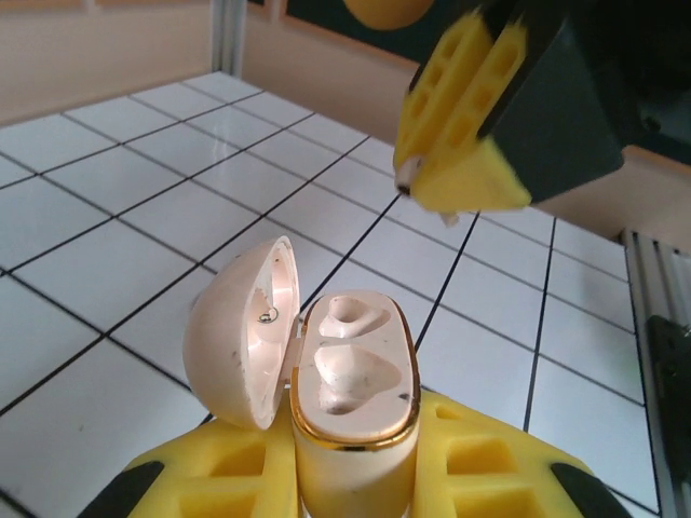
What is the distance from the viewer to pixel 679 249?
61.7cm

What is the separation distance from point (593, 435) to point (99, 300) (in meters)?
0.399

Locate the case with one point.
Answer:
(351, 400)

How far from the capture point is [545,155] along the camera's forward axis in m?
0.136

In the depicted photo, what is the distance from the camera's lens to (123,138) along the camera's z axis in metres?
0.504

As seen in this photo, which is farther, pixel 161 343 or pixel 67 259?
pixel 67 259

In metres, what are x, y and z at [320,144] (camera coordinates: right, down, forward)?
(-0.033, -0.168, 0.611)

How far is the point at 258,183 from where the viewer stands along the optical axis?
19.54 inches

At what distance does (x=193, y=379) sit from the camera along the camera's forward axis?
6.5 cm

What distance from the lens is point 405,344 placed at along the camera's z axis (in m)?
0.083

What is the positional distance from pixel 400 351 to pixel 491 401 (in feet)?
0.962

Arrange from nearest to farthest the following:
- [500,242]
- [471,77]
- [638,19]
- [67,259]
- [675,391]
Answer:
[638,19] < [471,77] < [67,259] < [675,391] < [500,242]

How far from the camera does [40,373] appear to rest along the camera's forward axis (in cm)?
27.2

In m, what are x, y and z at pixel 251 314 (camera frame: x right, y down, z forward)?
(-0.016, 0.009, 0.075)

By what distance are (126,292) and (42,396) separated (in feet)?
0.315

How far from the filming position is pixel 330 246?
1.441 feet

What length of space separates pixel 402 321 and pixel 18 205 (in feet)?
1.397

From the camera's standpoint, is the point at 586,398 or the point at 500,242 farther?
the point at 500,242
